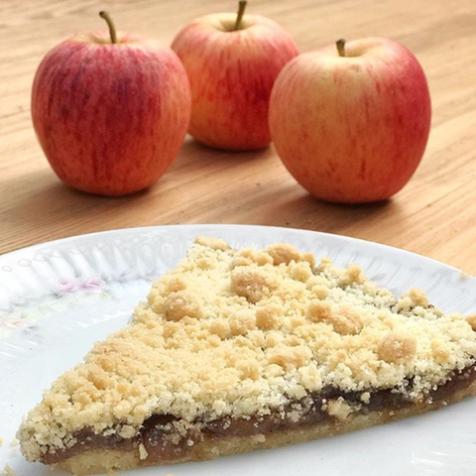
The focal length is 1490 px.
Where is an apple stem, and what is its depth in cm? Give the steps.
Pixel: (110, 26)
Opposite edges: (103, 11), (116, 42)
Size in the image = √((116 - 103)² + (42 - 11)²) = 34 px
Real size ≈ 1.5 cm
Distance from the camera = focal length × real size / size in the image = 1490 × 1.5 / 34 = 65.7 cm
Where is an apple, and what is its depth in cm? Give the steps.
Pixel: (111, 111)
Opposite edges: (103, 12), (113, 194)
Size in the image = √((113 - 103)² + (194 - 12)²) = 182 px
Real size ≈ 8.2 cm
Distance from the camera = focal length × real size / size in the image = 1490 × 8.2 / 182 = 67.1 cm
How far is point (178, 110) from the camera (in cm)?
67.6
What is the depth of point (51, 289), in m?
0.58
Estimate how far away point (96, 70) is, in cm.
65.7
